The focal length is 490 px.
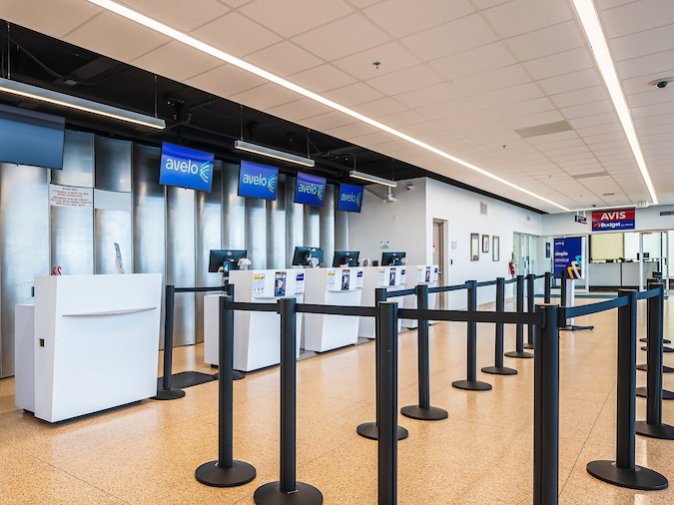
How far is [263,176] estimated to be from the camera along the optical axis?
28.1 ft

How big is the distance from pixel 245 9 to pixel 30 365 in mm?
3430

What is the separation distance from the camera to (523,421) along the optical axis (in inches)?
168

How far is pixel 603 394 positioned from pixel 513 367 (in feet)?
4.33

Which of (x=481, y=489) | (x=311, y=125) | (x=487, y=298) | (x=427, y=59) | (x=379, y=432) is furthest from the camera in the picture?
(x=487, y=298)

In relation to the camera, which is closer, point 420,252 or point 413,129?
point 413,129

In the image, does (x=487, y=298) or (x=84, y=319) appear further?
(x=487, y=298)

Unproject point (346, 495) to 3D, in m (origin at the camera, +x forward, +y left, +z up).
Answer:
(2.73, -0.03, -1.36)

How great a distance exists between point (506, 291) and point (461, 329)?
1027 centimetres

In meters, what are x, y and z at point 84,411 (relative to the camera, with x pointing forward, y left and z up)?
(3.71, 2.13, -1.35)

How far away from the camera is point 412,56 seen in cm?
498

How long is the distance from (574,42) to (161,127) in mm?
4333

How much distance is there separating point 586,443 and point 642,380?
2685 millimetres

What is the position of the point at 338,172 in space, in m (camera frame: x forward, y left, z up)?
(11.74, 0.08, 1.86)

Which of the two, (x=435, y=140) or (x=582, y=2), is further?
(x=435, y=140)

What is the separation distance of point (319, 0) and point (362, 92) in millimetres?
2140

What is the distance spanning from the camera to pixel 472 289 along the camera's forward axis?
5.14 meters

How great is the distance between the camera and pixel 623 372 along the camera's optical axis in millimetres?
3169

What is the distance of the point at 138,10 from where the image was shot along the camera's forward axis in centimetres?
362

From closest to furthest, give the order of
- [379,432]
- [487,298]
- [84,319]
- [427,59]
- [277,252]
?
1. [379,432]
2. [84,319]
3. [427,59]
4. [277,252]
5. [487,298]

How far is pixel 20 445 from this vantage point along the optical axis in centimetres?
311

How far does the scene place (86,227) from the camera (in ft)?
20.3

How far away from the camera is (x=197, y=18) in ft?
12.6
